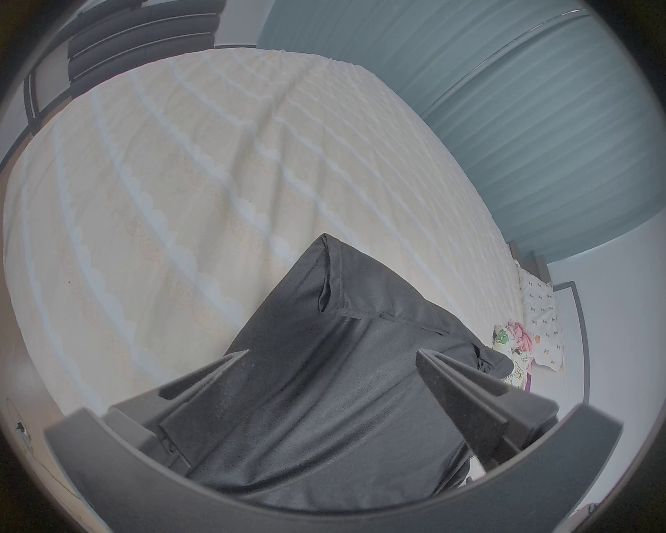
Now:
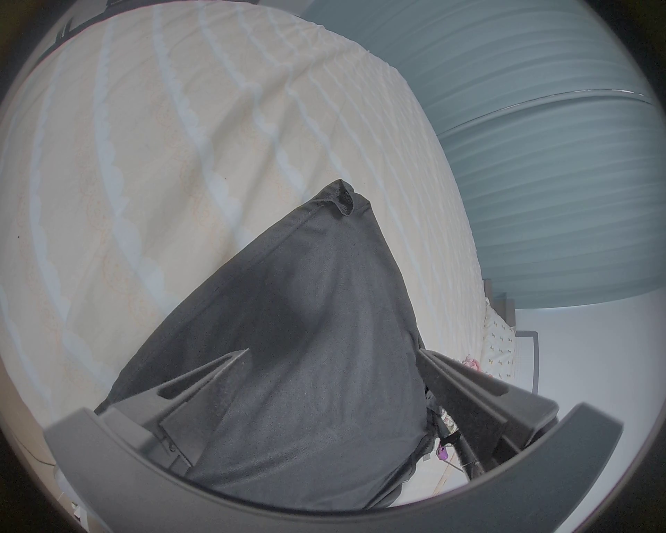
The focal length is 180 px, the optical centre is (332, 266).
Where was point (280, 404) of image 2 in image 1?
[336, 380]
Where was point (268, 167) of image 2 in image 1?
[280, 185]
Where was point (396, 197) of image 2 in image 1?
[396, 183]
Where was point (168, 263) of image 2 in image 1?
[221, 274]
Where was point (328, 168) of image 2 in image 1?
[329, 174]
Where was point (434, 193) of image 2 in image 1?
[432, 170]
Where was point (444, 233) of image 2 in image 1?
[452, 205]
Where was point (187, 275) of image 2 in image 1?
[238, 280]
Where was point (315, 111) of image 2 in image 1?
[303, 129]
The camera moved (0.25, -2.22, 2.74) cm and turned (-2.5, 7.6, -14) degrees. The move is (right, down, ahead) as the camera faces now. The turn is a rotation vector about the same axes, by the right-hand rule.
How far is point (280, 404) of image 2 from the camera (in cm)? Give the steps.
Match in image 1: (336, 380)
Lens distortion: too large to triangulate
Estimated depth ≈ 13.1 cm
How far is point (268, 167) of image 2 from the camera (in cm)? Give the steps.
Match in image 1: (280, 185)
Lens distortion: too large to triangulate
Estimated depth ≈ 15.0 cm
